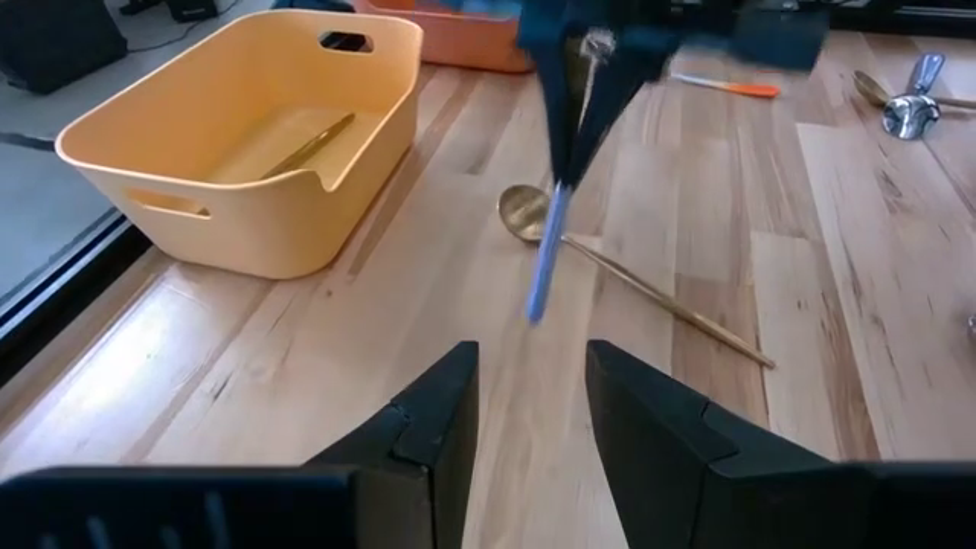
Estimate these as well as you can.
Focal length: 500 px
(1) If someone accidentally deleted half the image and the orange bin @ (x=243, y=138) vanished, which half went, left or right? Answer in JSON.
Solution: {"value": "left"}
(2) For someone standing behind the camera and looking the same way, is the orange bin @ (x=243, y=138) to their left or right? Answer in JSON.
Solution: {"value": "left"}
